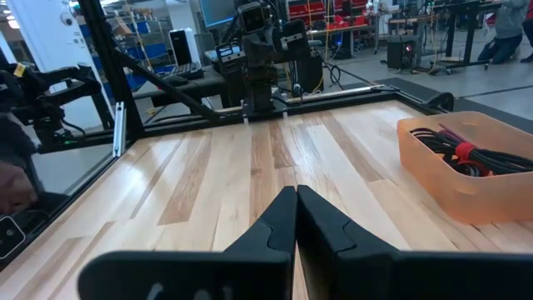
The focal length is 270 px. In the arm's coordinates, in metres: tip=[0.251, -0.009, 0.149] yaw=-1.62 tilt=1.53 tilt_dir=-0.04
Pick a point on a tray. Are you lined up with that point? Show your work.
Tray: at (433, 180)
Where the gripper would land, going straight down: below the picture
Error right in the picture ≈ 0.178 m
Error up in the picture ≈ 0.204 m
Picture right, in the arm's axes = (cos(yaw), sin(yaw)) = (cos(-1.62), sin(-1.62)) = (-0.049, -0.999)
Picture up, in the arm's axes = (-sin(yaw), cos(yaw)) = (0.999, -0.049)
Move = error right × picture right + error up × picture up = 0.178 × (-0.049, -0.999) + 0.204 × (0.999, -0.049) = (0.195, -0.188) m
Target = tip + move = (0.251, -0.009) + (0.195, -0.188) = (0.446, -0.197) m
Distance to move = √(0.195² + (-0.188)²) = 0.271 m
Lined up (within 0.02 m)? 0.271 ≥ 0.02, so no
